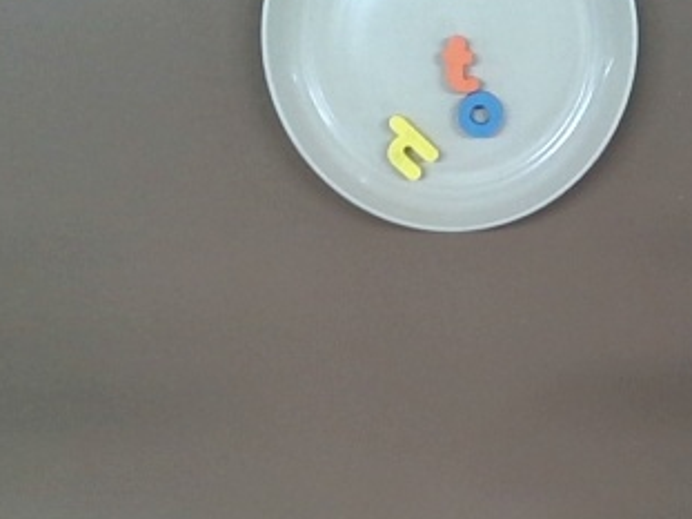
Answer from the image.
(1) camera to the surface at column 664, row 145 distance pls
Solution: From the viewpoint of this photo, the surface at column 664, row 145 is 47.7 cm away.
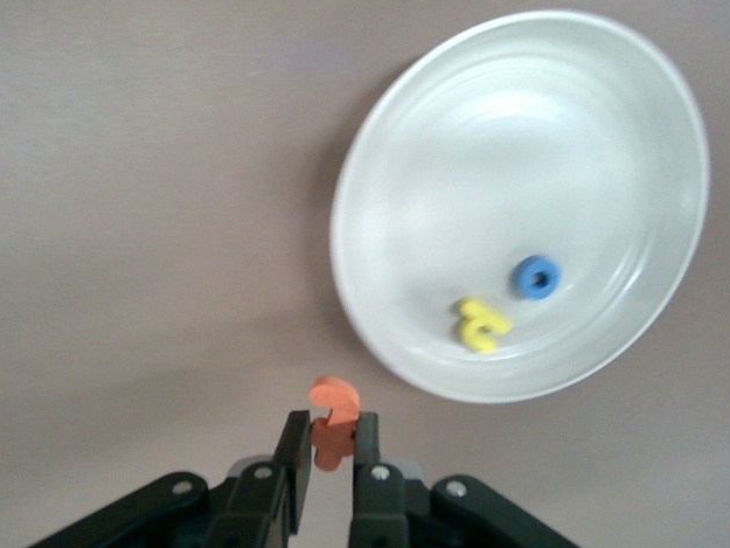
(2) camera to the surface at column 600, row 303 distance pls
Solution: From the viewpoint of this photo, the surface at column 600, row 303 is 26.6 cm away.
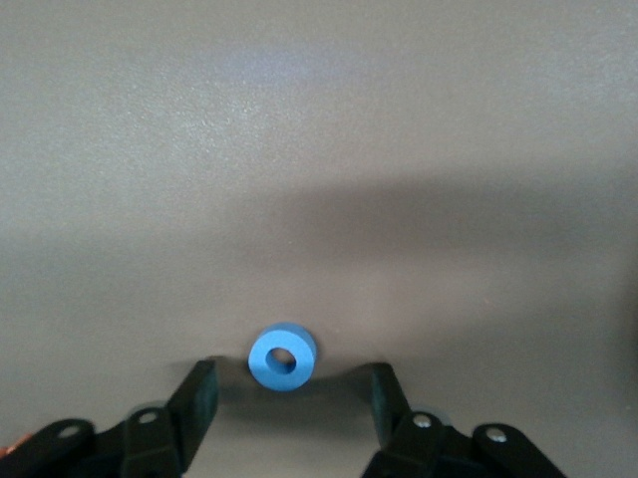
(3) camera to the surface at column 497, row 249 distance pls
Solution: From the viewpoint of this photo, the surface at column 497, row 249 is 13.8 cm away.
